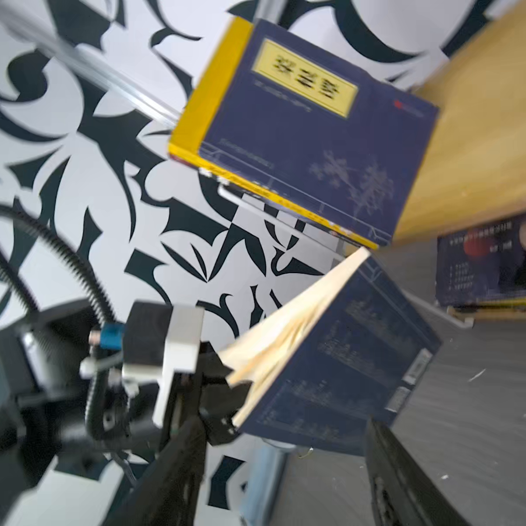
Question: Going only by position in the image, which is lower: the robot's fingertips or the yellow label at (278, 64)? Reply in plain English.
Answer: In the image, the robot's fingertips appear lower than the yellow label at (278, 64).

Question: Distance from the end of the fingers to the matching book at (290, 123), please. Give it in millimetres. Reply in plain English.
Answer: The matching book at (290, 123) sits 230 millimetres from the gripper's fingertips.

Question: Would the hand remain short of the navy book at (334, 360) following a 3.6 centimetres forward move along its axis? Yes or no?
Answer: Yes.

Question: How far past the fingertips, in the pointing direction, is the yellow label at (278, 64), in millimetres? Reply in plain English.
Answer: In the pointing direction, the distance still to close between the jaws and the yellow label at (278, 64) is 243 millimetres.

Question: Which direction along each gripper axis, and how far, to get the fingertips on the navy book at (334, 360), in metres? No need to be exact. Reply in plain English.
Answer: The TCP reaches the navy book at (334, 360) after a tool-frame translation of 0.03 metres to the right, 0.04 metres down and 0.07 metres forward.

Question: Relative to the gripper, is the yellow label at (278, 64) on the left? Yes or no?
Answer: Yes.

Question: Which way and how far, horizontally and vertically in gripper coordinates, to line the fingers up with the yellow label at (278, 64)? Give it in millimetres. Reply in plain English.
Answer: The alignment correction needed for the yellow label at (278, 64) in the gripper's own frame is 10 millimetres to the left and 120 millimetres up.

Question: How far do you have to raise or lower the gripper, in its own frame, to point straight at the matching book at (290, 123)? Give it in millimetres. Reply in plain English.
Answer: In gripper coordinates, the vertical correction needed to align with the matching book at (290, 123) is 77 millimetres up.

